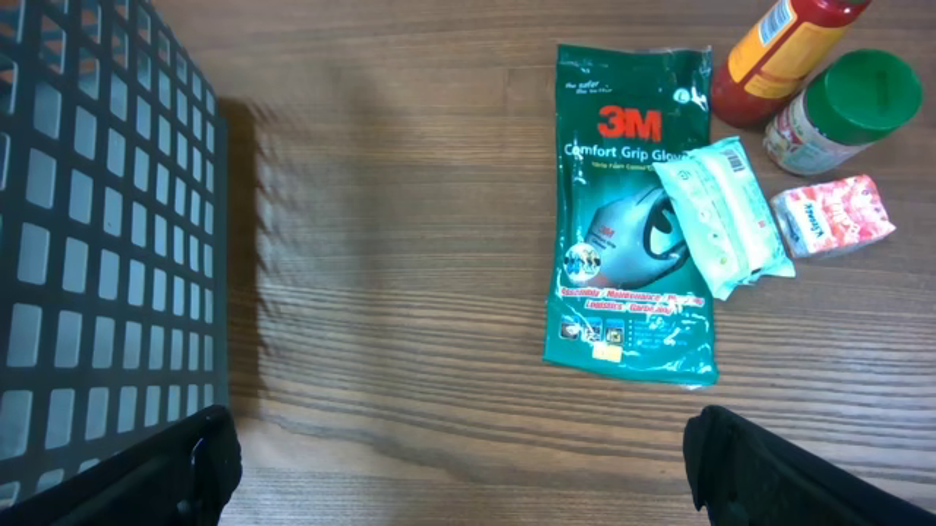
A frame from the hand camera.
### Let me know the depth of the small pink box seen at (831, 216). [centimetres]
37.7 cm

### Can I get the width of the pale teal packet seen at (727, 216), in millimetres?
73 mm

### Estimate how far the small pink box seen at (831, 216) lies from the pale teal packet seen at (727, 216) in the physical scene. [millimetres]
88 mm

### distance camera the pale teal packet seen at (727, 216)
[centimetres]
37.1 cm

